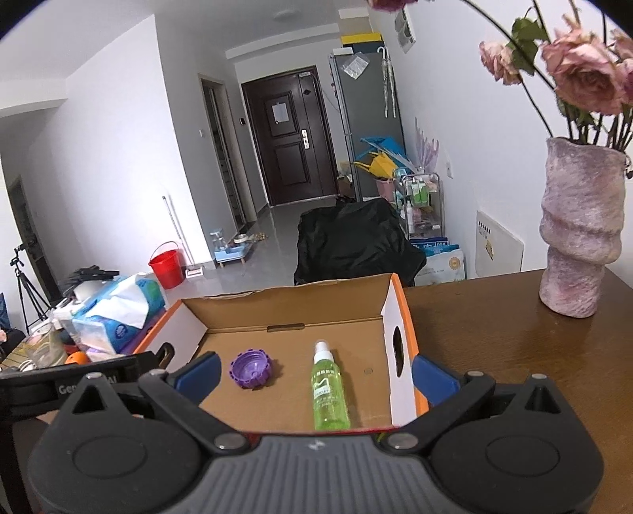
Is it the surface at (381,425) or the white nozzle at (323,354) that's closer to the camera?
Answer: the surface at (381,425)
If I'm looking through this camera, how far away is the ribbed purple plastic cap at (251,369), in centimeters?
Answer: 34.2 cm
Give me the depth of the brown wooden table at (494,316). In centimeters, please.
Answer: 35.7 cm
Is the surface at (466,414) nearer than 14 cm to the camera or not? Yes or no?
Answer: yes
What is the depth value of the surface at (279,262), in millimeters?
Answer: 2619 mm
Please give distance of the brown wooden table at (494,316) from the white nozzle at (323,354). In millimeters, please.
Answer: 244 mm
